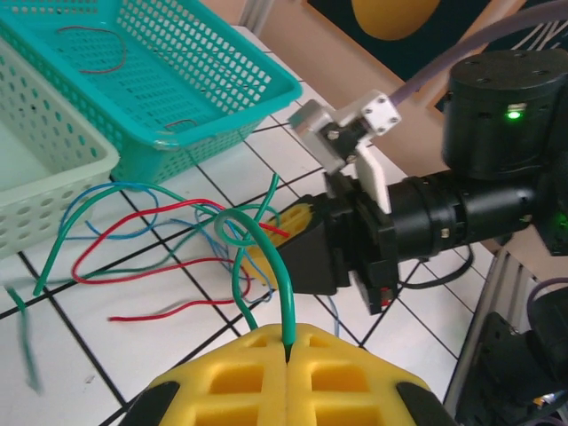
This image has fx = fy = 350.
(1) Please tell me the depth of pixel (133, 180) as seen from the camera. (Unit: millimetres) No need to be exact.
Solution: Around 326 mm
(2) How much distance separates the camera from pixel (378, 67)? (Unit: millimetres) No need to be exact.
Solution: Around 694 mm
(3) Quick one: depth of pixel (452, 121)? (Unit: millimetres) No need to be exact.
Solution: Around 208 mm
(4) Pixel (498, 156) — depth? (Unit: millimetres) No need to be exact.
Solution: Around 202 mm
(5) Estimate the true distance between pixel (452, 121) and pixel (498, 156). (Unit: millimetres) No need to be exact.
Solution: Around 33 mm
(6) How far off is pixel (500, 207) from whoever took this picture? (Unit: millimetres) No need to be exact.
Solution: Around 227 mm
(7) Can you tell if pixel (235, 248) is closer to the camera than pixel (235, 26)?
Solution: Yep
